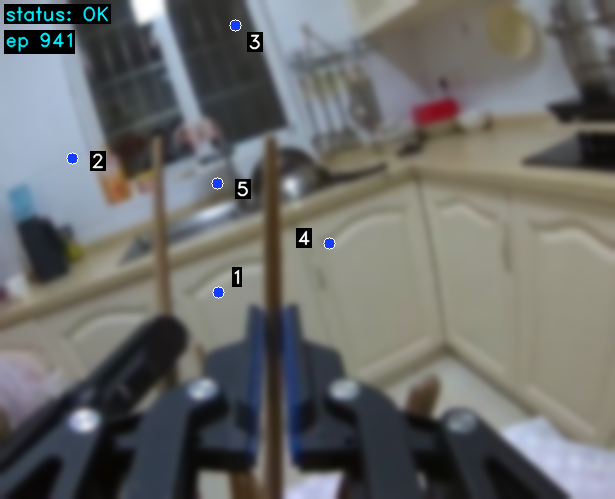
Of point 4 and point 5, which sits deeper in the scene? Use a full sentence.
Between point 4 and point 5, the greater distance from the camera belongs to point 5.
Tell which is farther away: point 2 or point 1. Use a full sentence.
Comparing how far point 2 and point 1 are from the camera, the farther is point 2.
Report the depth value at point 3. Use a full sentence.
Point 3 sits 1.48 metres from the camera.
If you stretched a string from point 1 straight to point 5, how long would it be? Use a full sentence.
Going straight from point 1 to point 5 covers 0.63 metres.
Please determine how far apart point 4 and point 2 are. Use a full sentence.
distance from point 4 to point 2 is roughly 1.11 metres
